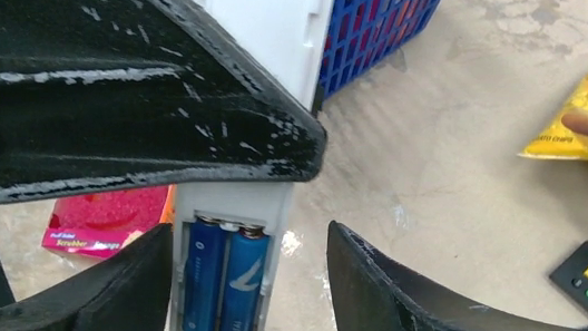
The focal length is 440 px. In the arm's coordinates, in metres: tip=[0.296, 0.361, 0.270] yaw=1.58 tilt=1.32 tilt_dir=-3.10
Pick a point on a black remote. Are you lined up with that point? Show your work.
Black remote: at (576, 275)
Spot straight below the gripper: (248, 232)
Offset right in the image ≈ 0.240 m
Offset up in the image ≈ 0.033 m, ignoring height (the point only appears below the landing spot because of the viewpoint)
Image right, in the arm's axes = (cos(yaw), sin(yaw)) = (cos(1.58), sin(1.58)) = (-0.009, 1.000)
Image up, in the arm's axes = (-sin(yaw), cos(yaw)) = (-1.000, -0.009)
Move = offset right · image right + offset up · image up = 0.240 · (-0.009, 1.000) + 0.033 · (-1.000, -0.009) = (-0.035, 0.240) m
Target = tip + move = (0.296, 0.361) + (-0.035, 0.240) = (0.261, 0.601) m
Length of the move = √((-0.035)² + 0.240²) = 0.243 m
Lined up (within 0.02 m)? 0.243 ≥ 0.02, so no
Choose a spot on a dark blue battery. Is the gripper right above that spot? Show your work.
Dark blue battery: at (247, 250)
Spot straight below the gripper: (248, 232)
Offset right in the image ≈ 0.004 m
Offset up in the image ≈ -0.016 m
Image right, in the arm's axes = (cos(yaw), sin(yaw)) = (cos(1.58), sin(1.58)) = (-0.009, 1.000)
Image up, in the arm's axes = (-sin(yaw), cos(yaw)) = (-1.000, -0.009)
Move = offset right · image right + offset up · image up = 0.004 · (-0.009, 1.000) + (-0.016) · (-1.000, -0.009) = (0.016, 0.004) m
Target = tip + move = (0.296, 0.361) + (0.016, 0.004) = (0.312, 0.365) m
Length of the move = √(0.016² + 0.004²) = 0.016 m
Lined up (within 0.02 m)? 0.016 < 0.02, so yes
